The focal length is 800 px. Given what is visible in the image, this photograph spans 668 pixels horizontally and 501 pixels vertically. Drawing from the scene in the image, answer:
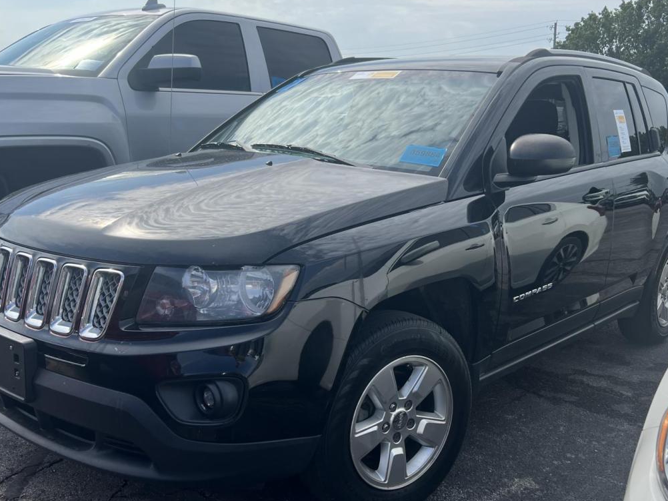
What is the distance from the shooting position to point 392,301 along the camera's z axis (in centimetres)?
295

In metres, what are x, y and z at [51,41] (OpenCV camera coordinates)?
(-2.17, -1.61, 6.27)

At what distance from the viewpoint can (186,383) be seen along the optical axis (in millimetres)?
2426

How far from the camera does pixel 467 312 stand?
3.24 meters

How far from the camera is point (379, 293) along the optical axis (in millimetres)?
2751

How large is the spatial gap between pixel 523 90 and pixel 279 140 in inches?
46.3

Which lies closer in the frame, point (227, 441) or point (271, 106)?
point (227, 441)

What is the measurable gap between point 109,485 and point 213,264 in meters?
1.25

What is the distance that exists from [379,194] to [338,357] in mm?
667

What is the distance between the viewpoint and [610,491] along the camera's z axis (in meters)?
3.20

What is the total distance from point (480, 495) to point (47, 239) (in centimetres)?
190

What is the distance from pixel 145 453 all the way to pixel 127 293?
0.50m

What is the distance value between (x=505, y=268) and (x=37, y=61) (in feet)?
13.7

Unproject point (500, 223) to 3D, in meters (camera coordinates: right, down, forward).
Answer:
(0.68, -0.11, 3.29)

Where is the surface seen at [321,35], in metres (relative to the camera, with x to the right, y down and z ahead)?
(-0.11, -1.91, 7.21)

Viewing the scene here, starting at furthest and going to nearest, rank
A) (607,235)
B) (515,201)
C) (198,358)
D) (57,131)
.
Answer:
(57,131)
(607,235)
(515,201)
(198,358)

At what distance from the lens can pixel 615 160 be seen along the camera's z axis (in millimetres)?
4308

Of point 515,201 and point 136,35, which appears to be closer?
point 515,201

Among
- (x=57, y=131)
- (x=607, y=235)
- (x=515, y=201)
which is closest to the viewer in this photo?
(x=515, y=201)

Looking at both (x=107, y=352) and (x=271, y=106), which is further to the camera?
(x=271, y=106)

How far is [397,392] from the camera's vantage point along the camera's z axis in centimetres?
284

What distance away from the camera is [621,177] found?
13.9 feet

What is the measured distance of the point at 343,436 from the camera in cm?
266
